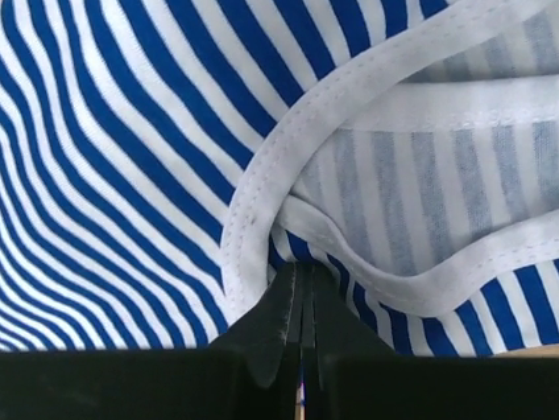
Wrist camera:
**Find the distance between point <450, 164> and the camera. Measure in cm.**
About 12.1 centimetres.

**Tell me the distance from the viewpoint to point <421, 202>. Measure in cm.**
12.7 centimetres from the camera.

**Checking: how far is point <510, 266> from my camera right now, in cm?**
About 12.4 centimetres from the camera.

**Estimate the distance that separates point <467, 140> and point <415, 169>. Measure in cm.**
Approximately 1.4 centimetres.

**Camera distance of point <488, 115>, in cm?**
Point <488, 115> sits about 11.4 centimetres away.

